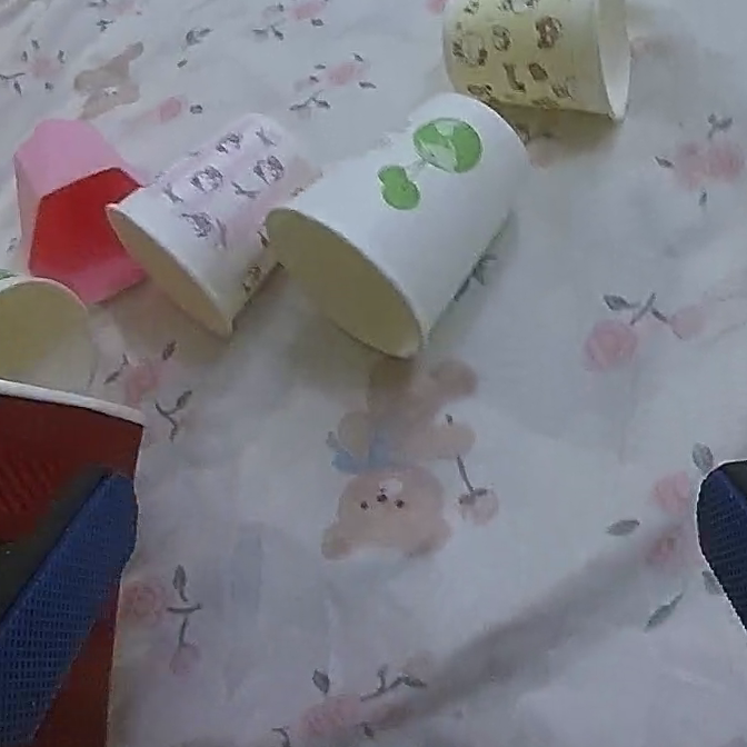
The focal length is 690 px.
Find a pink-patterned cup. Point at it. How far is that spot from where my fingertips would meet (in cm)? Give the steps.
Where the fingertips would meet: pixel (422, 464), depth: about 12.9 cm
Pink-patterned cup: pixel (211, 220), depth: about 24.2 cm
Ahead = object depth - fingertip depth = 24.2 - 12.9 = 11.3 cm
Right of the fingertips: about -7.6 cm
Down from the fingertips: about -5.6 cm
Straight-line distance = sqrt(ahead^2 + right^2 + down^2) = sqrt(11.3^2 + (-7.6)^2 + (-5.6)^2) = 14.7 cm
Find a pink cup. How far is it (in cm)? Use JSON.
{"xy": [72, 209], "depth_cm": 26.1}
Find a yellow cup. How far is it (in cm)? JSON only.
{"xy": [539, 42], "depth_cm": 25.9}
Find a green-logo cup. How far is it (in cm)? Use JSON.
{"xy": [400, 231], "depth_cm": 21.1}
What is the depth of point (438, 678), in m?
0.179
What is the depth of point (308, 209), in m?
0.210
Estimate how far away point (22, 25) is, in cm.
44.7
